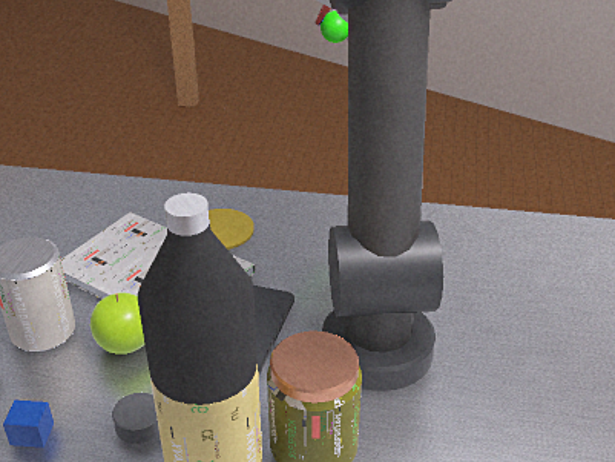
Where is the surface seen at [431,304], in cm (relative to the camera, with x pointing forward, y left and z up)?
(79.9, -12.1, -7.2)

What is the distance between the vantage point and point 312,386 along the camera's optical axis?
68.9 cm

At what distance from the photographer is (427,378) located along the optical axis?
2.818 ft

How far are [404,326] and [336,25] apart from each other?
1.384 ft

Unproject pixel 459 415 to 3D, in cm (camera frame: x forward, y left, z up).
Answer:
(81.8, -15.2, -18.5)

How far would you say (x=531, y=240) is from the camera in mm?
1060

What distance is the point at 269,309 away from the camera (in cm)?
93.6

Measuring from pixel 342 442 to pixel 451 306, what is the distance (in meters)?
0.282

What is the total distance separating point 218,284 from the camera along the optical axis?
0.579 m

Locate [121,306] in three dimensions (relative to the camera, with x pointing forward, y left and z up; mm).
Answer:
(858, 198, -80)

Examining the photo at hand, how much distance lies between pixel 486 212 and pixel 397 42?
46.5cm

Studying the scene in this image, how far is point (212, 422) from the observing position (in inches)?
24.96

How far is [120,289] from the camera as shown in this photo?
95.7 centimetres

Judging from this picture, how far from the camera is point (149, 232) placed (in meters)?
1.052

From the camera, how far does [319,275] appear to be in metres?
1.001

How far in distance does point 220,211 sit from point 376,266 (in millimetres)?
385
